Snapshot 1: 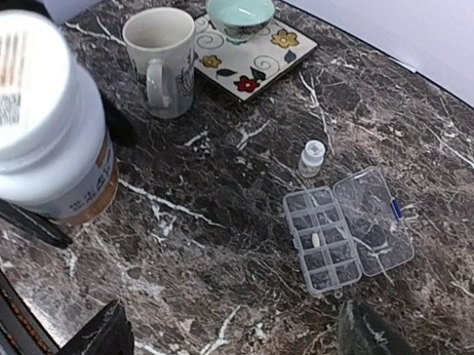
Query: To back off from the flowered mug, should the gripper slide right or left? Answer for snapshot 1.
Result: Right.
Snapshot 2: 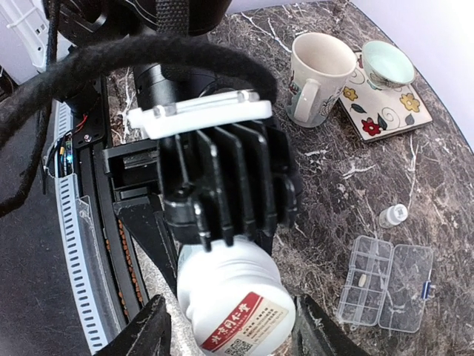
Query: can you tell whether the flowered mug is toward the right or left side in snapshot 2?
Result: Right.
